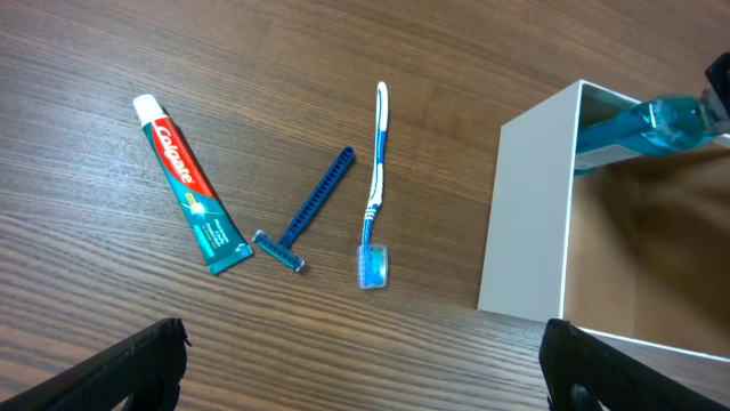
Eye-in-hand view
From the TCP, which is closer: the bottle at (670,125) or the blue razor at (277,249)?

The hand is nearer to either the bottle at (670,125) or the blue razor at (277,249), and that one is the blue razor.

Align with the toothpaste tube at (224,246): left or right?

Aligning the TCP with the toothpaste tube at (224,246) requires a shift to the left.

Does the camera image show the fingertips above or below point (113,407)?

The fingertips appear above point (113,407) in the camera image.

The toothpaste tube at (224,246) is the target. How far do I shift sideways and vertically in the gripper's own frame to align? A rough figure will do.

Aligning the claw with the toothpaste tube at (224,246) in the gripper's frame takes 11 cm left and 8 cm down.

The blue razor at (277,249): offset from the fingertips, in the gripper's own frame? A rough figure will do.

The fingertips will meet the blue razor at (277,249) after a gripper-frame move of 7 cm left, 9 cm down and 18 cm forward.

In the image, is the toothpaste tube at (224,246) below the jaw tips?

No.

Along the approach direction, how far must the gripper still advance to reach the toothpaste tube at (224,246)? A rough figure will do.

The forward distance from the fingertips along the gripper's axis to the toothpaste tube at (224,246) is 17 cm.

